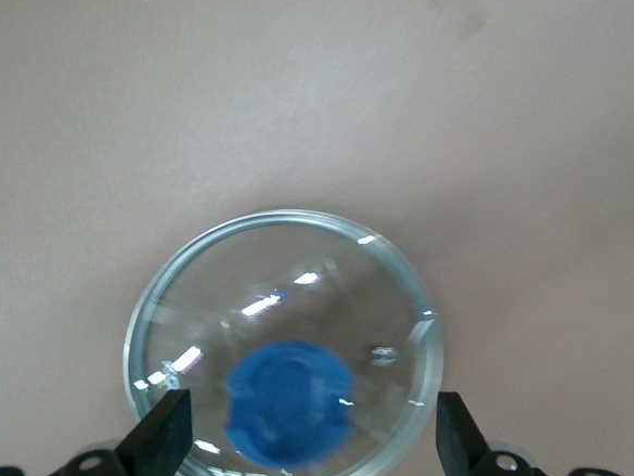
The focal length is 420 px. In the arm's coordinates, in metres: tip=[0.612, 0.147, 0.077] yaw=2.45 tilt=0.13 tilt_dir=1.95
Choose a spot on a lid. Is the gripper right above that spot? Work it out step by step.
Lid: pixel (294, 323)
Spot straight below the gripper: (313, 371)
Error right in the picture ≈ -0.008 m
Error up in the picture ≈ 0.006 m
Picture right, in the arm's axes = (cos(yaw), sin(yaw)) = (cos(2.45), sin(2.45)) = (-0.770, 0.638)
Picture up, in the arm's axes = (-sin(yaw), cos(yaw)) = (-0.638, -0.770)
Move = error right × picture right + error up × picture up = -0.008 × (-0.770, 0.638) + 0.006 × (-0.638, -0.770) = (0.002, -0.010) m
New position = tip + move = (0.612, 0.147) + (0.002, -0.010) = (0.614, 0.137) m
Length of the move = √(0.002² + (-0.010)²) = 0.010 m
Lined up (within 0.02 m)? 0.010 < 0.02, so yes
